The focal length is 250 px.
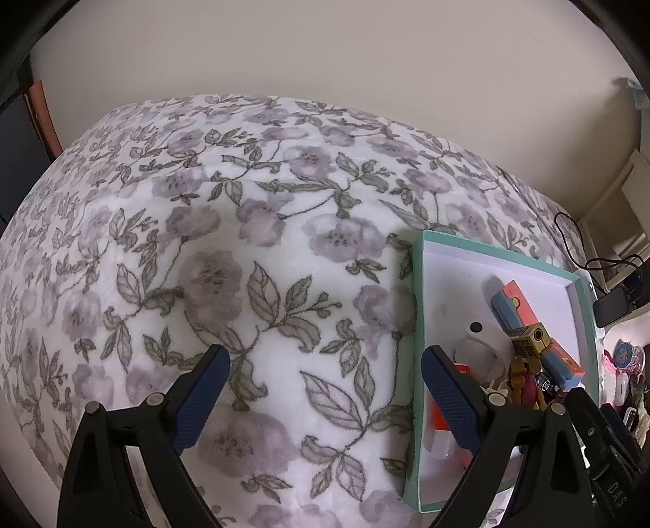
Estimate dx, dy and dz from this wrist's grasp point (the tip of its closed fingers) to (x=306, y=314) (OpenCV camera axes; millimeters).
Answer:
(-13, -8, 61)

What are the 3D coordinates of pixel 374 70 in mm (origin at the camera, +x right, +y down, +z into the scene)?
(86, -356, 307)

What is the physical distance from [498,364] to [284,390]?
0.160 m

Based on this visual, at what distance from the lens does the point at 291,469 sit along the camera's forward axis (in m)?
0.136

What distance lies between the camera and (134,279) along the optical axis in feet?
0.613

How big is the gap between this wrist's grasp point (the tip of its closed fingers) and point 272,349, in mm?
62

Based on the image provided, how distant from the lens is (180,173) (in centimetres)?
24.5

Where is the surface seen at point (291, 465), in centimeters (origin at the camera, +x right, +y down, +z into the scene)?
(-2.3, 12.9, 13.7)

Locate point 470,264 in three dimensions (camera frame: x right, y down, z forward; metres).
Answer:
(0.151, -0.015, 0.227)

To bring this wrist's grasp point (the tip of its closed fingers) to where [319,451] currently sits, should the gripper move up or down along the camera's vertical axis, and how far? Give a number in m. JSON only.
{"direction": "down", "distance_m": 0.085}

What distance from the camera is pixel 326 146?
0.298 m

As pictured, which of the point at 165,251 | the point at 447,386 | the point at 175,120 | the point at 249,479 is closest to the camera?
the point at 447,386

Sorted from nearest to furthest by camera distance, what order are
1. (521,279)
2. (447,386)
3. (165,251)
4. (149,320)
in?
(447,386) → (149,320) → (165,251) → (521,279)

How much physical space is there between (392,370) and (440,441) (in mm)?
69

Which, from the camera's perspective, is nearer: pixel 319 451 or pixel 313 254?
pixel 319 451

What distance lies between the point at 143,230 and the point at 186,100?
38.5 cm

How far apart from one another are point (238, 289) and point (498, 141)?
0.497m

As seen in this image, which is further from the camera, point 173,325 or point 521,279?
point 521,279

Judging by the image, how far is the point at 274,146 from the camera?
0.289 meters

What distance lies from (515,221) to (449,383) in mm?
330

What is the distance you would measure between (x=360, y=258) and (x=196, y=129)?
1.110 feet

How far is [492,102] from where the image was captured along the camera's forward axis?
0.912ft

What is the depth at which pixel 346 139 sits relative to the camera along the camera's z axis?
0.313m

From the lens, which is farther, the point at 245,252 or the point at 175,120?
the point at 175,120

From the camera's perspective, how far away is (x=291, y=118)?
33.2 centimetres

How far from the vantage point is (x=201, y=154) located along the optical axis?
276 mm

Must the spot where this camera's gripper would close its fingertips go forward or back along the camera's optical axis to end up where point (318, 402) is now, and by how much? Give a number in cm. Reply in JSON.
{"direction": "forward", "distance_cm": 3.1}
